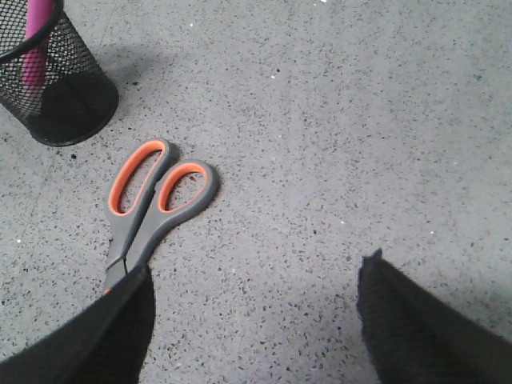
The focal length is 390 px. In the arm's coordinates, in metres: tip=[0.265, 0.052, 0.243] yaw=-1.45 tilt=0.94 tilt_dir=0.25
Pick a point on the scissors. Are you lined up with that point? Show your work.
Scissors: pixel (139, 228)
Spot straight below the gripper: (303, 356)
Error right in the image ~ -0.103 m
Error up in the image ~ 0.086 m
Image right, in the arm's axes = (cos(yaw), sin(yaw)) = (cos(-1.45), sin(-1.45)) = (0.121, -0.993)
Image up, in the arm's axes = (-sin(yaw), cos(yaw)) = (0.993, 0.121)
Move = error right * image right + error up * image up = -0.103 * (0.121, -0.993) + 0.086 * (0.993, 0.121) = (0.073, 0.113) m
Target = tip + move = (0.265, 0.052) + (0.073, 0.113) = (0.338, 0.165) m
Length of the move = sqrt(0.073**2 + 0.113**2) = 0.135 m
Lined up (within 0.02 m)? 0.135 >= 0.02, so no
